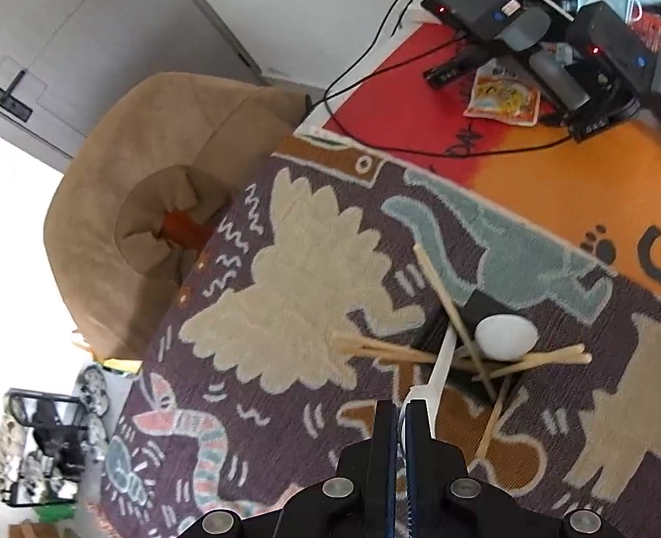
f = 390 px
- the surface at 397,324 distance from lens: 37.7 cm
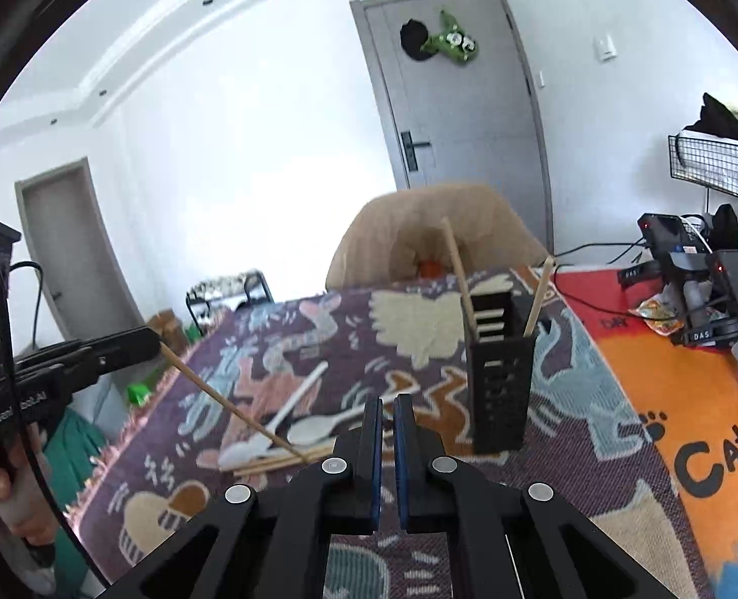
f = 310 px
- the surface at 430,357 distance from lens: 38.7 cm
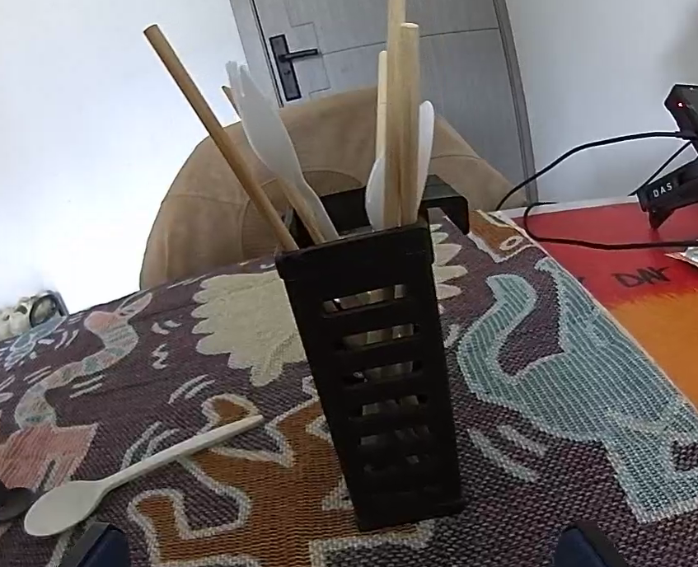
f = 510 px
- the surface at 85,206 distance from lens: 175.7 cm
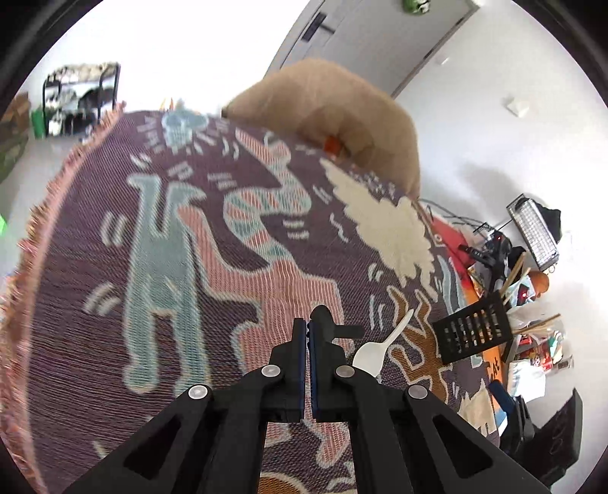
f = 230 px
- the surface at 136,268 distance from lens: 16.4 cm
